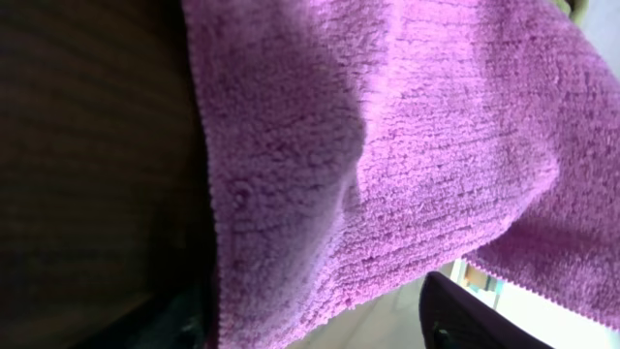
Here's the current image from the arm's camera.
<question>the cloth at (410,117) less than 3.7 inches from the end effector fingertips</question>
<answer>Yes</answer>
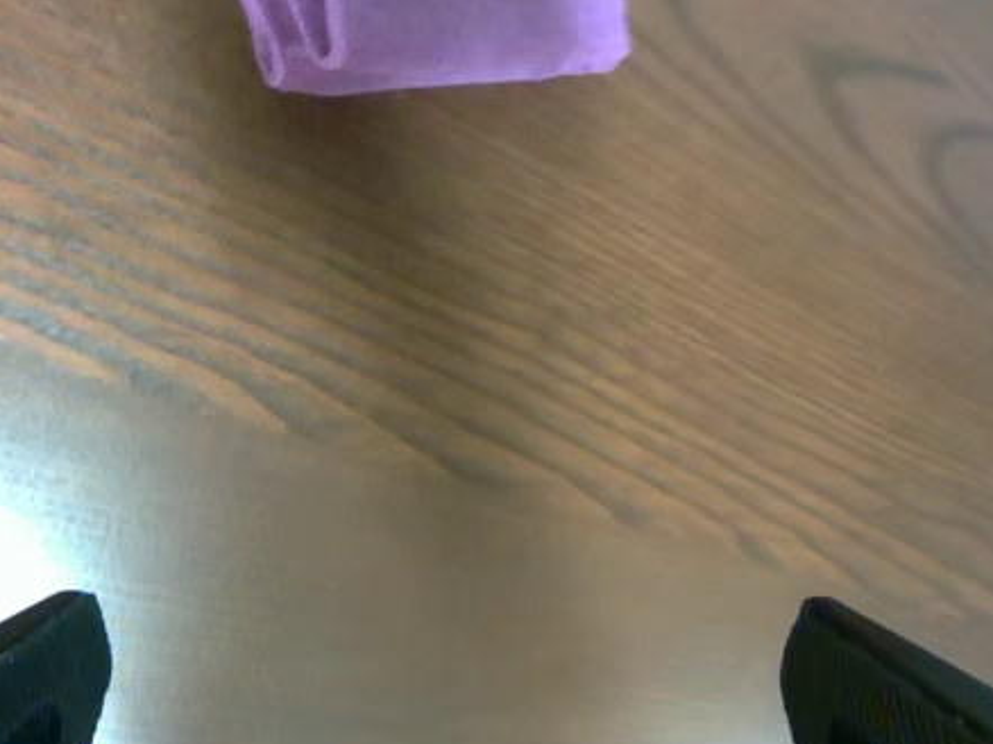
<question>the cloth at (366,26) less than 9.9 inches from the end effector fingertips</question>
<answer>Yes</answer>
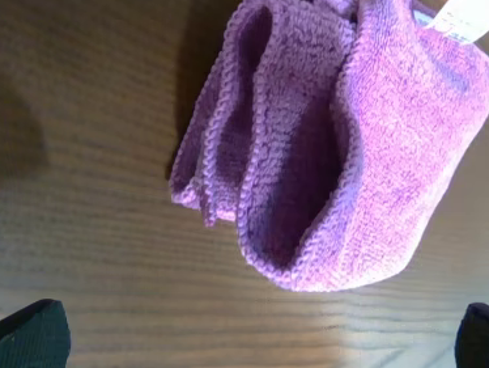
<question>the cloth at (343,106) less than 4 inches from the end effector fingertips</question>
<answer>Yes</answer>
